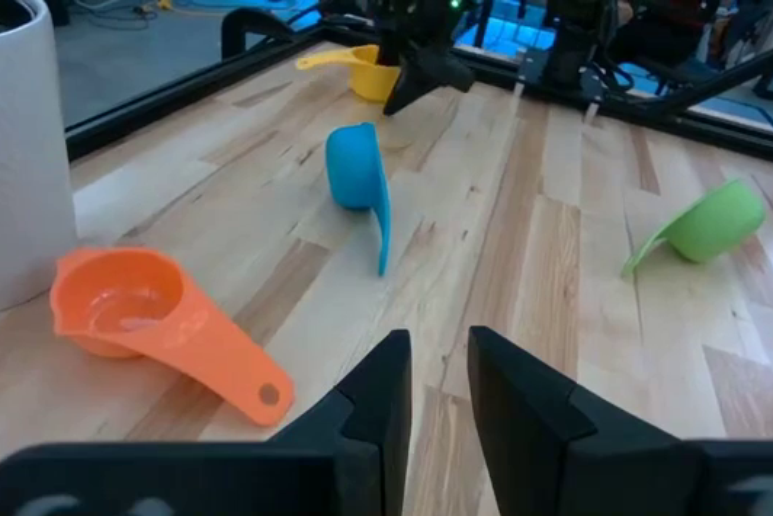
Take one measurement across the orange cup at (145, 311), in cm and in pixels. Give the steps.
Physical size ≈ 12.5 cm
Edges: (56, 273), (283, 370)
Size in pixels = sqrt((283 - 56)^2 + (370 - 273)^2) = 247 px
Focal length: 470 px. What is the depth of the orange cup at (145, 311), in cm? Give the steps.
Depth = focal length * physical size / size in pixels = 470 * 12.5 / 247 = 23.8 cm
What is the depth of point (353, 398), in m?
0.070
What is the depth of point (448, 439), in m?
0.239
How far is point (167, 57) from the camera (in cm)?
275.1
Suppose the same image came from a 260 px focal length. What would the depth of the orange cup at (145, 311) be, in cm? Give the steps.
Depth = focal length * physical size / size in pixels = 260 * 12.5 / 247 = 13.2 cm
